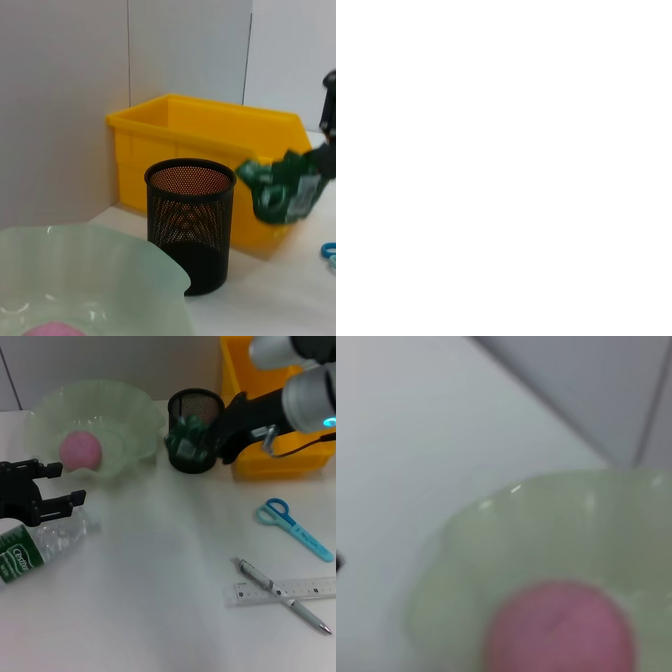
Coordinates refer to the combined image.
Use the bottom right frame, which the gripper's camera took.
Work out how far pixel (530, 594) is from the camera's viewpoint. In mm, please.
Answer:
382
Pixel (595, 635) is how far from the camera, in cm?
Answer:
36.8
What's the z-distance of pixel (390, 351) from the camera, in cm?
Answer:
62.7
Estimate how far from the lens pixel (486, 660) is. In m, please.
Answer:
0.382
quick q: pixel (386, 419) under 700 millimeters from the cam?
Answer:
yes
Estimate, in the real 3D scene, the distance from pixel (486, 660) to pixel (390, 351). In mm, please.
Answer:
309
